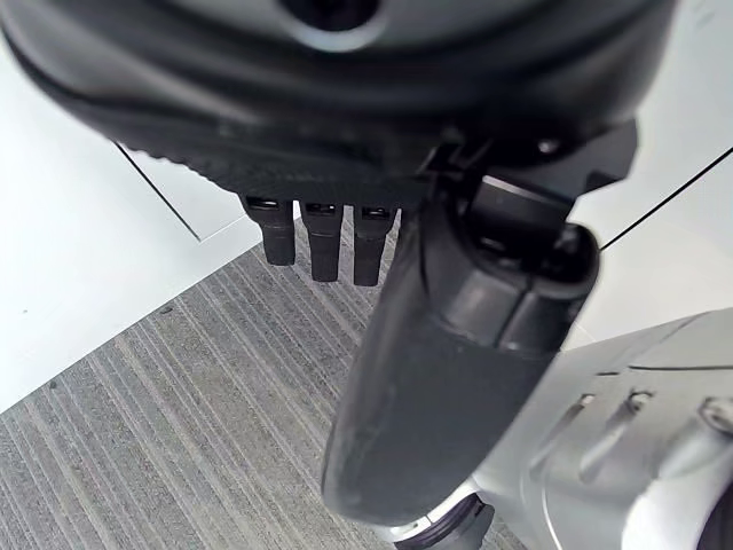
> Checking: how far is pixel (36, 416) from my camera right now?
0.635 m
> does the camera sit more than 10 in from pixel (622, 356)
No
